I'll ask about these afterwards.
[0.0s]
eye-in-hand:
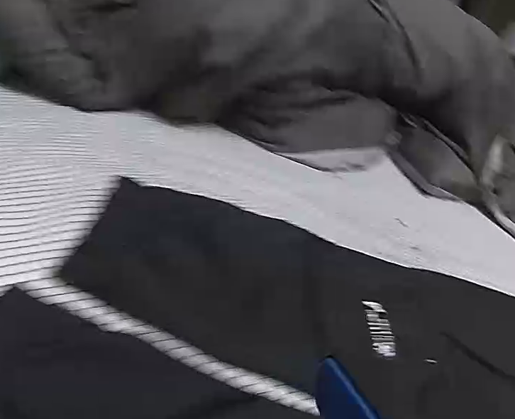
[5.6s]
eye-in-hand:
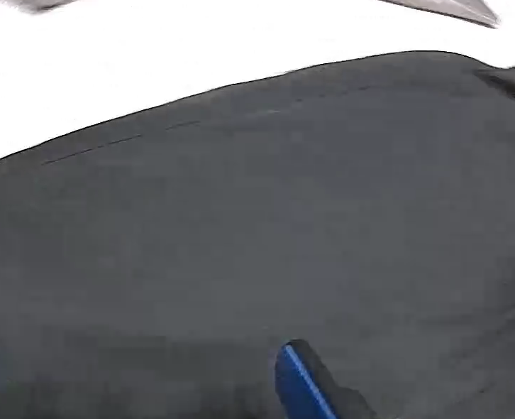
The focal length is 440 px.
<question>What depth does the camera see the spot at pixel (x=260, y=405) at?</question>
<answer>14.9 centimetres.</answer>
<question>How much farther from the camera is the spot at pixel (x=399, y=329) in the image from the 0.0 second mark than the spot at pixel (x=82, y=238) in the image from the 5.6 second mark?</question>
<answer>19.7 centimetres.</answer>
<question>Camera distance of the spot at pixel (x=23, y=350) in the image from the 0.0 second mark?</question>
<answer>20.6 centimetres.</answer>
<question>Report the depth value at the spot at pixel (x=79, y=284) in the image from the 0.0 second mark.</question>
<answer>28.9 centimetres.</answer>
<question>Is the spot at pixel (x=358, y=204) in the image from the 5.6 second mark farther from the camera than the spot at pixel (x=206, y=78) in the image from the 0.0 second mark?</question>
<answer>Nope.</answer>
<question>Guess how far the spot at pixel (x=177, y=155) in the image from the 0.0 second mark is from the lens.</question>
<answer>55.7 centimetres.</answer>
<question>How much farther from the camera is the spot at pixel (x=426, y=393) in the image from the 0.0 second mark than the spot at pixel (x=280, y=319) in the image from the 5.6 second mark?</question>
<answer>15.8 centimetres.</answer>
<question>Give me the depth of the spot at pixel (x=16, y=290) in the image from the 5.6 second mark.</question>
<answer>17.5 centimetres.</answer>
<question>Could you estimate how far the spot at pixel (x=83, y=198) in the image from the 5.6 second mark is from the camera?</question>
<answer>22.2 centimetres.</answer>
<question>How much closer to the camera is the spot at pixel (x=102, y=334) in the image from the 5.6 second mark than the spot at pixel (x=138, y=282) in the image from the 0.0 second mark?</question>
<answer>14.9 centimetres.</answer>
